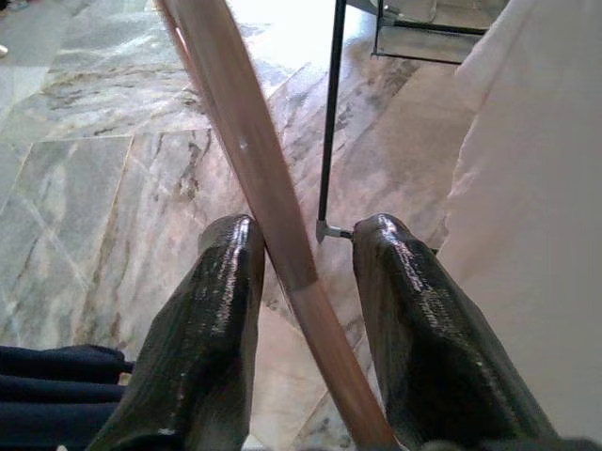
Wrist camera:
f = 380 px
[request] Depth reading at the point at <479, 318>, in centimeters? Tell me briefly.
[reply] Approximately 6.2cm.
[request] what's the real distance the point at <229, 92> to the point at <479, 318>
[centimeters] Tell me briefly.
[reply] approx 6.5cm
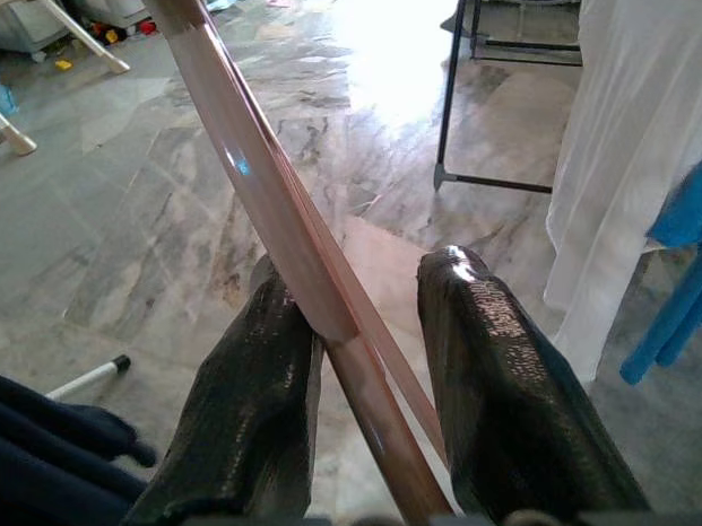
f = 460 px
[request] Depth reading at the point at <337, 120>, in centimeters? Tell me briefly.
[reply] Approximately 142.3cm.
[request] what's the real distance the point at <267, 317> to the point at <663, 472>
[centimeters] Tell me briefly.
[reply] approx 89.2cm
